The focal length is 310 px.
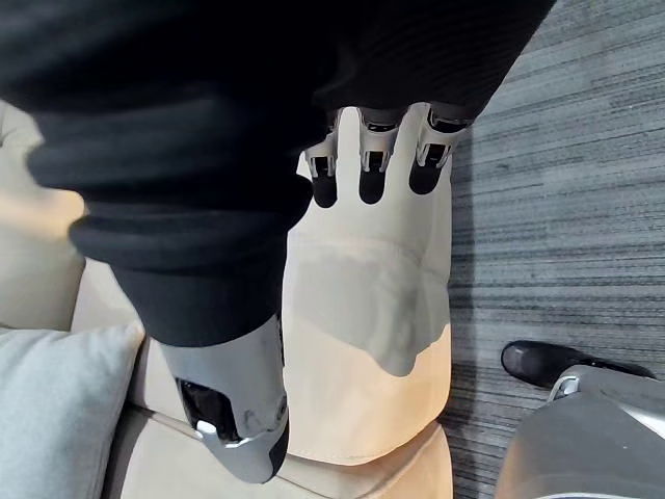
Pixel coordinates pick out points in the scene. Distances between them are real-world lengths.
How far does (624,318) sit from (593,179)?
239 mm

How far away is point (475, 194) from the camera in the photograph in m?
0.633

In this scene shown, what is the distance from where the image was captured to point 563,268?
53.7 centimetres

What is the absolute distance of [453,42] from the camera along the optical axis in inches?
2.38

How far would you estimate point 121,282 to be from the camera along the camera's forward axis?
61 mm

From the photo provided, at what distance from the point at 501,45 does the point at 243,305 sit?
0.246 ft

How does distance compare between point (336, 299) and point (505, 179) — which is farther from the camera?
point (505, 179)

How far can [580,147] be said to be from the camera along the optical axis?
56.0cm

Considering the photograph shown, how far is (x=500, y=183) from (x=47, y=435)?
2.639 ft

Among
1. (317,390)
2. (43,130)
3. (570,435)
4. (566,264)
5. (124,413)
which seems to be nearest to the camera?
(43,130)

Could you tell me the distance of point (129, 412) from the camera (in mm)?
397

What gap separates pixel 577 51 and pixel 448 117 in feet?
2.434

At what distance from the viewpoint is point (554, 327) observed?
0.527 m

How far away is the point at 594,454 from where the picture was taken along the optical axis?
0.180m

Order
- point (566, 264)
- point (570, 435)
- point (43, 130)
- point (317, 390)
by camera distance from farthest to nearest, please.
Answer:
point (566, 264), point (317, 390), point (570, 435), point (43, 130)

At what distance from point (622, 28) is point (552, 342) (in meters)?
0.599

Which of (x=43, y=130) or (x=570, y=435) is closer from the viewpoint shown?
(x=43, y=130)

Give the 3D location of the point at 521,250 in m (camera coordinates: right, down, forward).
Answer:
(0.360, -0.022, 0.573)

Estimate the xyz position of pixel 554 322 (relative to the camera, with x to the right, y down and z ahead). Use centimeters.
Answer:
(38.8, 10.3, 52.8)

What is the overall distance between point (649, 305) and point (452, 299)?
28.6 centimetres

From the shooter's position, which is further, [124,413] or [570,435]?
[124,413]

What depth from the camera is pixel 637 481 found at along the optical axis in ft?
0.469

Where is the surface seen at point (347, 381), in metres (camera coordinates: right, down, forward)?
(0.022, 0.115, 0.302)
